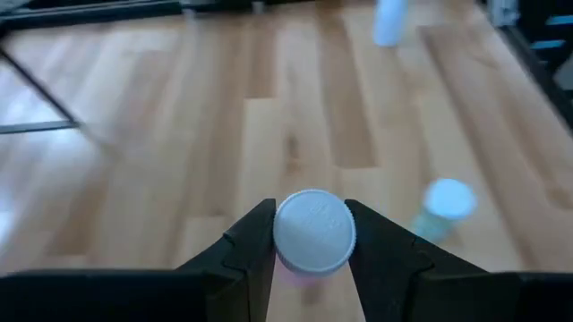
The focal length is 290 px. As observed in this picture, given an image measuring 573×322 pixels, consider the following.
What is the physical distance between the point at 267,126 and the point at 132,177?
0.482 feet

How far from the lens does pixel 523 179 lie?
24.8cm

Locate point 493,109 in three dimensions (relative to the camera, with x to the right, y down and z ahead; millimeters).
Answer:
(209, -55, 293)

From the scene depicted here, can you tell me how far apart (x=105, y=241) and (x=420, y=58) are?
387 millimetres

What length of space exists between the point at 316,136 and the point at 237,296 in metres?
0.254

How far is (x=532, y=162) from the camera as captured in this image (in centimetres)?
25.6

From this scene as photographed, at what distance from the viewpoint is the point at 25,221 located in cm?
27.5

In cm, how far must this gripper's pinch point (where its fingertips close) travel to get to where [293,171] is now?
16.7

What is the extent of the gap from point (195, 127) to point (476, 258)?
28.8cm

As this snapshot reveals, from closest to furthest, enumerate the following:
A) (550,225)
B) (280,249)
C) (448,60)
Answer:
(280,249) → (550,225) → (448,60)

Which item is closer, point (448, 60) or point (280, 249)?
point (280, 249)

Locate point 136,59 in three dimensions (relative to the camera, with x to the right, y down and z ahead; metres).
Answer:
(-0.213, -0.146, 0.403)

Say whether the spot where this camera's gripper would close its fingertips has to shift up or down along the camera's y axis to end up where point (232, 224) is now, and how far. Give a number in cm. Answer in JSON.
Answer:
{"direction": "down", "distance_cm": 3.4}

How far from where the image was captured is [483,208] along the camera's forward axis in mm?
238

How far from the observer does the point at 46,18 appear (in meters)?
0.464

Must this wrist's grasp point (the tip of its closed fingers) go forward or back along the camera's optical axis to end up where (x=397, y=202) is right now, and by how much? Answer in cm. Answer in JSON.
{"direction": "forward", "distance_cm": 13.9}

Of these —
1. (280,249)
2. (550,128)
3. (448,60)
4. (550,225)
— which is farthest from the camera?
(448,60)

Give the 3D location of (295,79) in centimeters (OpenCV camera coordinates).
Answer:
(0.8, -10.1, 34.7)

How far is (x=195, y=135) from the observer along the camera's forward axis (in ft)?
1.031

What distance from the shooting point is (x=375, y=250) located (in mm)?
76

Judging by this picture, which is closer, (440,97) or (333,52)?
(440,97)

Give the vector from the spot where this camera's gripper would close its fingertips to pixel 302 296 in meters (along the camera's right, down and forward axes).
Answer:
(0.000, 0.080, 0.106)

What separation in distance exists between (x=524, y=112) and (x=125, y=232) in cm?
40.0

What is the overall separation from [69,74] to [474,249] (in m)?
0.517

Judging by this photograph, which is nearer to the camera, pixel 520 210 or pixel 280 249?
pixel 280 249

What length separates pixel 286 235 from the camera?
89 mm

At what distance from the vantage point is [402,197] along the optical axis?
251 mm
